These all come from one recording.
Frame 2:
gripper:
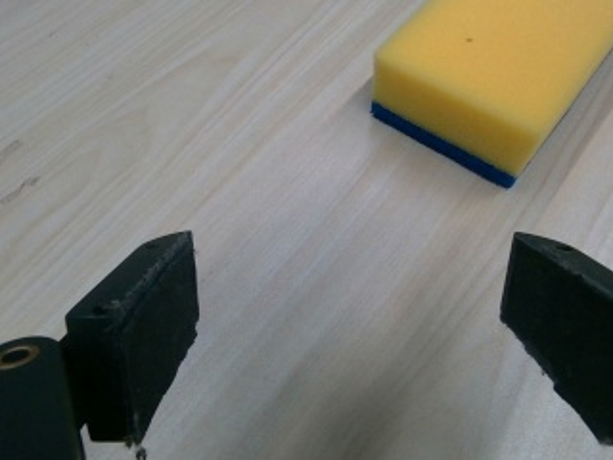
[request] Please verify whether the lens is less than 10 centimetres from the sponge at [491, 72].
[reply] No
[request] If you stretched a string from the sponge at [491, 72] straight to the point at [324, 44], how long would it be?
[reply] ~9.4 centimetres
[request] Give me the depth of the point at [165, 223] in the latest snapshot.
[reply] ~17.5 centimetres
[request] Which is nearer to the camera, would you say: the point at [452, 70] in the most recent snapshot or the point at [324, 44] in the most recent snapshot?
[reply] The point at [452, 70] in the most recent snapshot
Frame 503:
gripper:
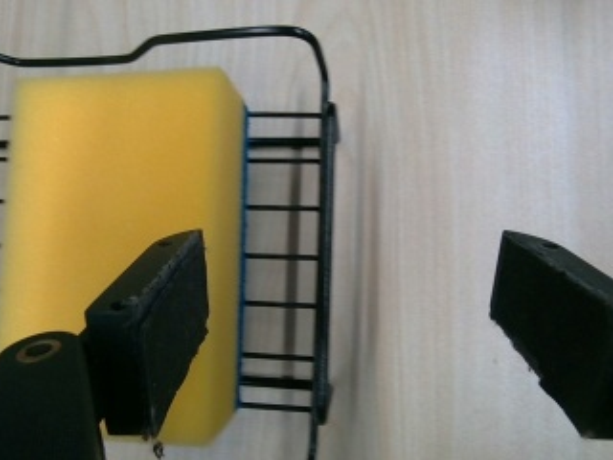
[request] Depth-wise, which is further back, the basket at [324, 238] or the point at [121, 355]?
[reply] The basket at [324, 238]
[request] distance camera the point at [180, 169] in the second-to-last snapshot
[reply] ~18.7 centimetres
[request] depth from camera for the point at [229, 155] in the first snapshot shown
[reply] ~18.7 centimetres
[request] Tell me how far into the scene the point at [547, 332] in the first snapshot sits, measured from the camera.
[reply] ~8.2 centimetres
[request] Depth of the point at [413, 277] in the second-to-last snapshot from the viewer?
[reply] ~15.4 centimetres
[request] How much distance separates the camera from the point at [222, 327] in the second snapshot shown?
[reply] ~12.9 centimetres
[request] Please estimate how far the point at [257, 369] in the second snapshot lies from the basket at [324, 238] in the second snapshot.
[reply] ~7.5 centimetres
